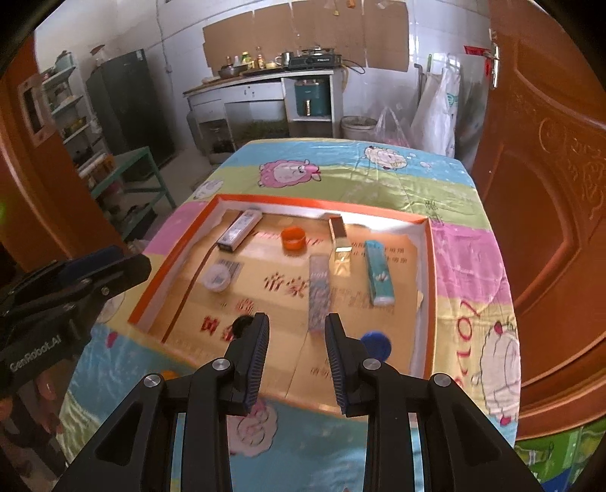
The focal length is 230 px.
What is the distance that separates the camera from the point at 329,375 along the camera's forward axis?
186 millimetres

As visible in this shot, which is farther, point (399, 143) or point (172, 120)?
point (172, 120)

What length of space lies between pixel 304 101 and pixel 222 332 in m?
1.654

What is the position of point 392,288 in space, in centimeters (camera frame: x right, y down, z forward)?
(9.1, 2.8, 21.4)

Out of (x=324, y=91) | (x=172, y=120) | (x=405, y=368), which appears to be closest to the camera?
(x=405, y=368)

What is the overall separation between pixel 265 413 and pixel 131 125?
2.694 m

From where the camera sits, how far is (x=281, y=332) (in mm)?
216

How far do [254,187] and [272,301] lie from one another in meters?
0.234

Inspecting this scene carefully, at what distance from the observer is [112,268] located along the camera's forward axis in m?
0.104

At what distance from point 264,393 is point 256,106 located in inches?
81.49

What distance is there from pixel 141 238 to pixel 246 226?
4.986 ft

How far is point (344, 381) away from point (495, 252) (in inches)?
12.56

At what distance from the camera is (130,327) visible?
0.232 metres

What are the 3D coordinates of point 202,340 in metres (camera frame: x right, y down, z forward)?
(-0.099, 0.084, 0.218)

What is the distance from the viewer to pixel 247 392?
0.069 m

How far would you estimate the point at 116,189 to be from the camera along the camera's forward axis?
147.6 cm

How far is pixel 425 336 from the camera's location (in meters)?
0.180

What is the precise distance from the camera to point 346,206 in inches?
11.05

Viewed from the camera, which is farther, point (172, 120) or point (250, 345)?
point (172, 120)

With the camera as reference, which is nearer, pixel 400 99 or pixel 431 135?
pixel 431 135

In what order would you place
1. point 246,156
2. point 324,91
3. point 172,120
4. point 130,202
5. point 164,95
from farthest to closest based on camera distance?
1. point 172,120
2. point 164,95
3. point 130,202
4. point 324,91
5. point 246,156

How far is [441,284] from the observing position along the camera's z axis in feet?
0.749

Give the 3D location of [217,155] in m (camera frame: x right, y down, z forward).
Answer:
(-0.728, -0.930, 1.865)
